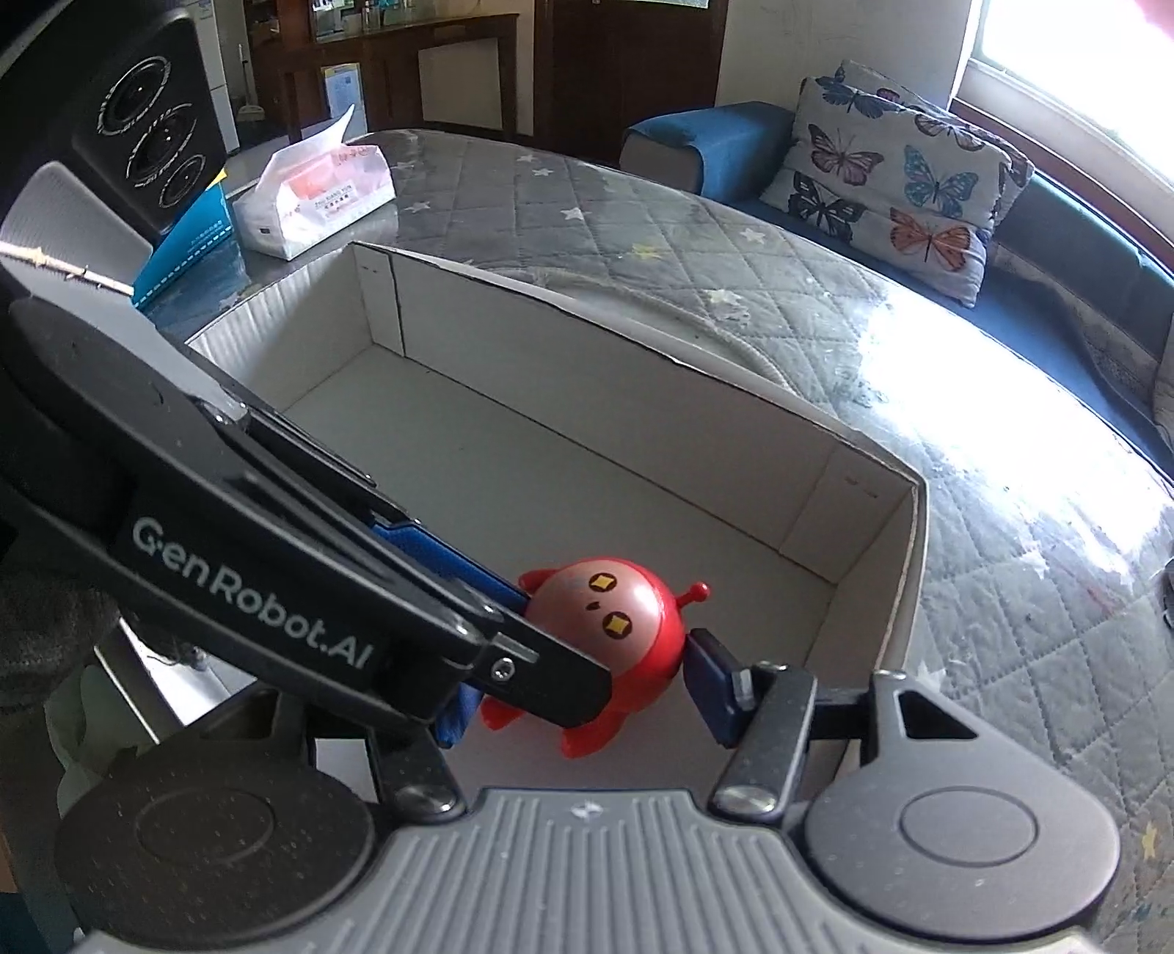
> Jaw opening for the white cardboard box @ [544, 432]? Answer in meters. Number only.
0.103
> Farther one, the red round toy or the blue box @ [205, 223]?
blue box
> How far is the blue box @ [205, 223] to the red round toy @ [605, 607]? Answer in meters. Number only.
0.515
